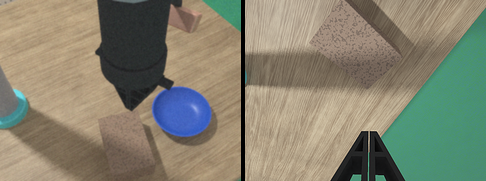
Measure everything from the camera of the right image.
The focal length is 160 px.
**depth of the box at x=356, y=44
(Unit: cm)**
~22.5 centimeters

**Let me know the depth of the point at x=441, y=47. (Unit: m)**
~0.270 meters

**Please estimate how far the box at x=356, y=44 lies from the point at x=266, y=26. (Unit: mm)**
~161 millimeters

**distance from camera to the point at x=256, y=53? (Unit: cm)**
~29.1 centimeters

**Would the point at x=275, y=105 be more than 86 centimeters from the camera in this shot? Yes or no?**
No

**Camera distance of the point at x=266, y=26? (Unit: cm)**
~26.5 centimeters

